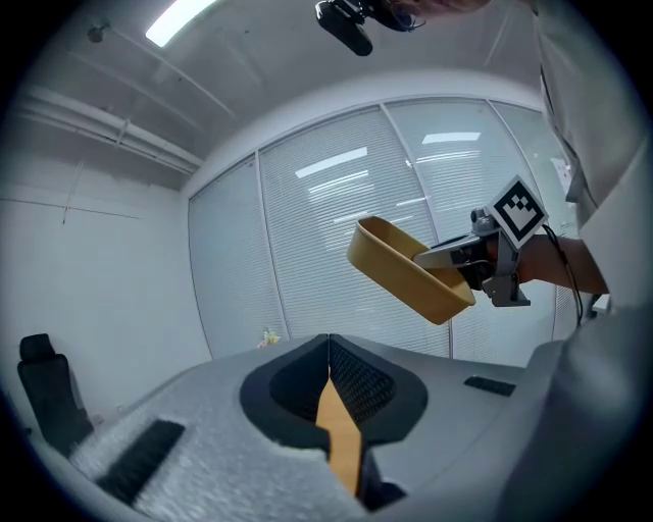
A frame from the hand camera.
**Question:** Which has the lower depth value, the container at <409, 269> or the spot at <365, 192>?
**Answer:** Comparing the container at <409, 269> with the spot at <365, 192>, the nearer to the camera is the container at <409, 269>.

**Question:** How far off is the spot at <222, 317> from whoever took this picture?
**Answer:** The image puts the spot at <222, 317> at a depth of 1.256 meters.

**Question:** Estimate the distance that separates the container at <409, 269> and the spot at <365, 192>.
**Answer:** The 3D distance between the container at <409, 269> and the spot at <365, 192> comes to 0.938 meters.

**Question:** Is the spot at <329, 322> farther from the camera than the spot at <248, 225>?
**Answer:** no

